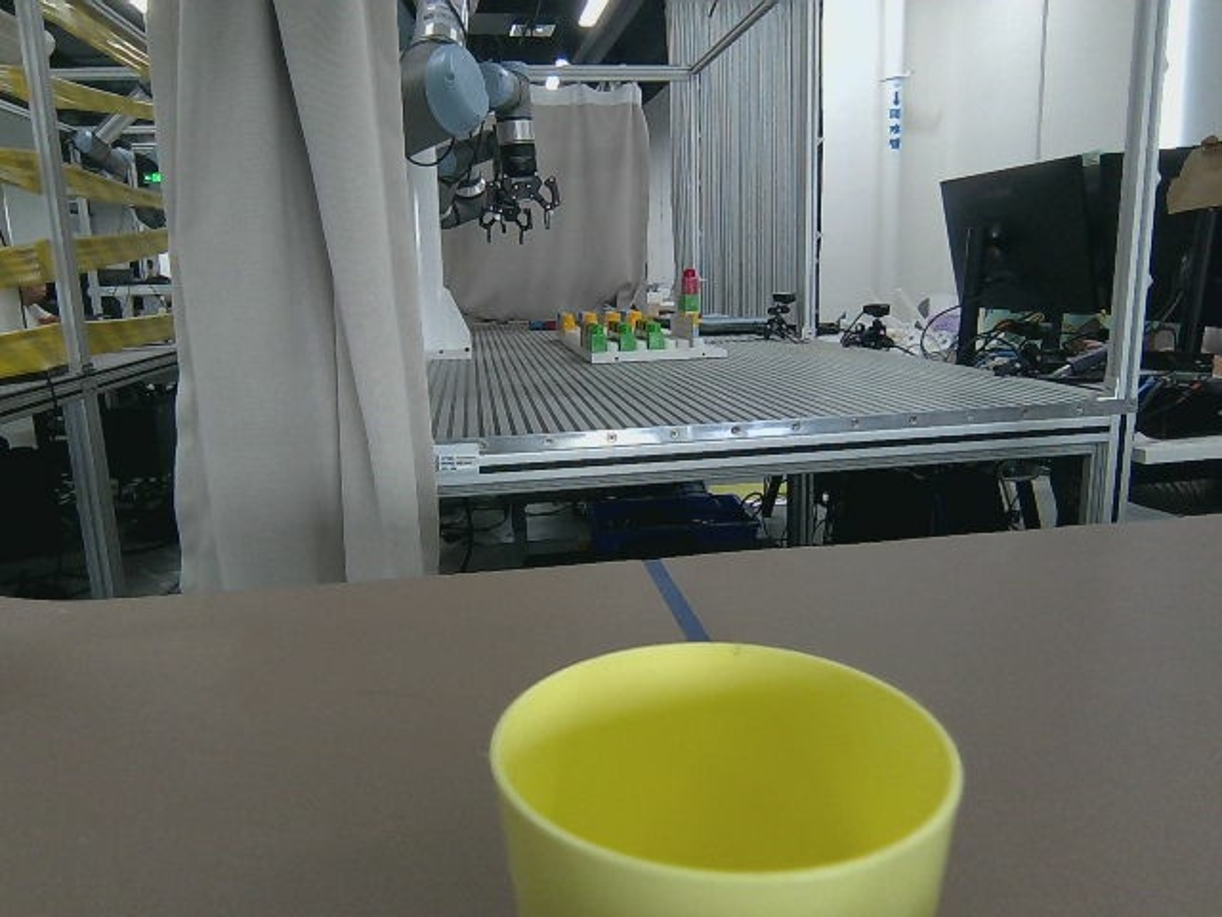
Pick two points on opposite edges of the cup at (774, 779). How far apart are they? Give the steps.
Actual size ≈ 7.5 cm
Edge pixels: (495, 779), (961, 779)
Apparent size = 961 - 495 = 466 px
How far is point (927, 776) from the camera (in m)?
0.154
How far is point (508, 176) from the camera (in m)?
1.785
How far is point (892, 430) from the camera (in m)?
1.161
